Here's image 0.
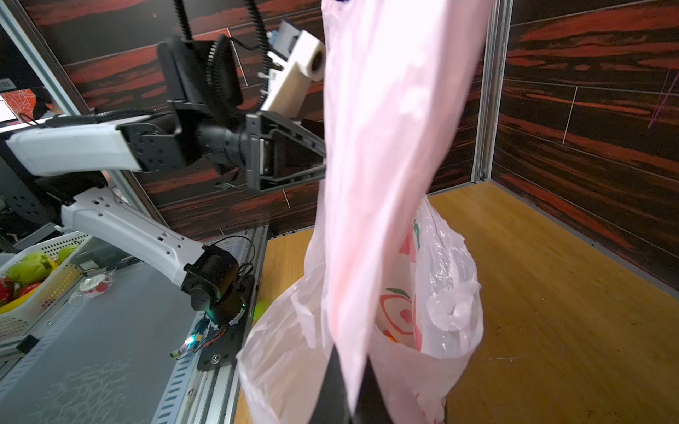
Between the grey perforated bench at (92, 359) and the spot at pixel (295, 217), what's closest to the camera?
the grey perforated bench at (92, 359)
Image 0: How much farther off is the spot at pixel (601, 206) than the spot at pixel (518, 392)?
158 millimetres
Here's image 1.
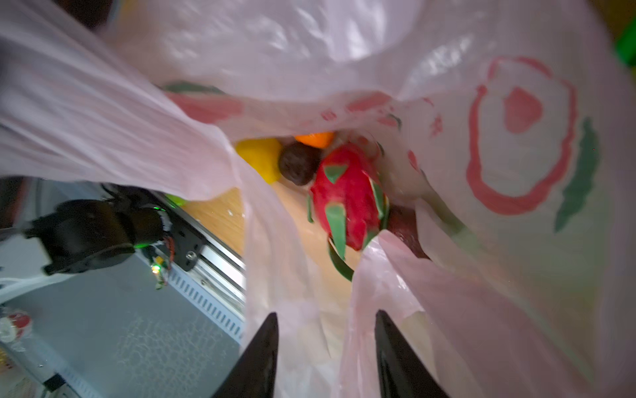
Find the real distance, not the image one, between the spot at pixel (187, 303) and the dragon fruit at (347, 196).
390 millimetres
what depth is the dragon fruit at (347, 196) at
247 millimetres
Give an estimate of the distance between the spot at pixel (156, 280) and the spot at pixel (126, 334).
146 millimetres
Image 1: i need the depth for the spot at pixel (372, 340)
165 millimetres
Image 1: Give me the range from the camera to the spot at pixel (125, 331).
464 millimetres
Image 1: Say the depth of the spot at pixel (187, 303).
425 millimetres
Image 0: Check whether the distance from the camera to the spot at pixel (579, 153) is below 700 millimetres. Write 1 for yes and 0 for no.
1
